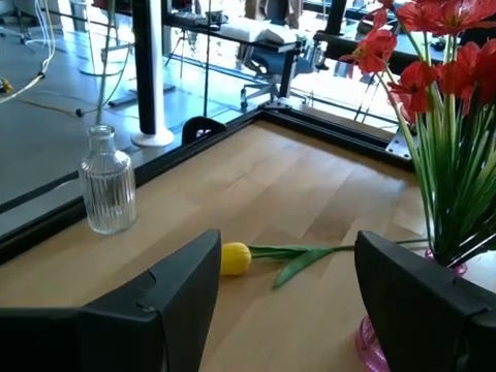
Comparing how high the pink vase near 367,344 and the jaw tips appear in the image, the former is lower.
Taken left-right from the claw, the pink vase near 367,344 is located 10.0 cm right.
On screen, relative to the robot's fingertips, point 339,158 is higher.
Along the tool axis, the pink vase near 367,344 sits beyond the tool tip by 15.0 cm.
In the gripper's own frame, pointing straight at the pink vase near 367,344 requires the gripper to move down.
